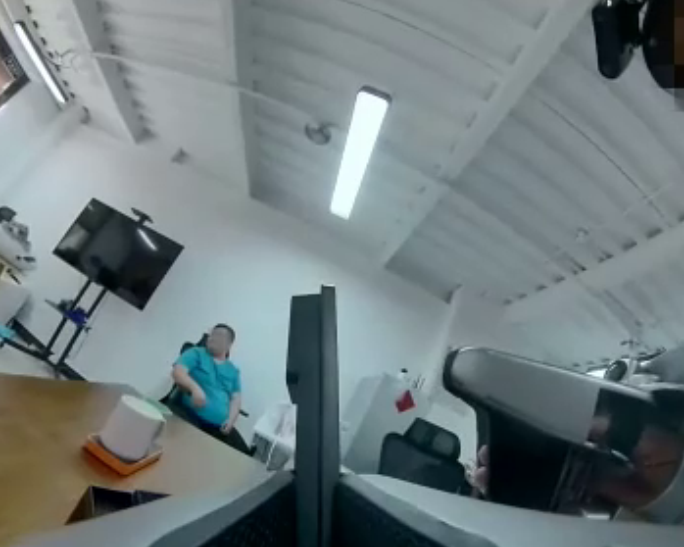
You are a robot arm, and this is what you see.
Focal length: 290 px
1. From the camera, how far is point column 387, row 306 in metres? Answer in JSON.
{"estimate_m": 3.57}
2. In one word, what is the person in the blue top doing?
Sitting
3. Which one is deeper in the image, point column 253, row 246 or the thin dark flat panel at pixel column 312, row 408? Answer in JSON.
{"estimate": "point column 253, row 246"}
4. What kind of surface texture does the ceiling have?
Ribbed, with parallel ridges
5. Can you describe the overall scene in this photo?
This is a tilted, wide-angle view of a white-walled room with a ribbed white ceiling and bright strip lights. A person in a blue top sits in a chair near a screen on a wheeled-looking stand, with a wooden table at the lower left. Dark and silvery equipment fills much of the foreground.
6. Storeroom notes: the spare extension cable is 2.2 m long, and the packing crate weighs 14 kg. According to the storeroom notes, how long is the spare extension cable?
The spare extension cable is 2.2 m long.
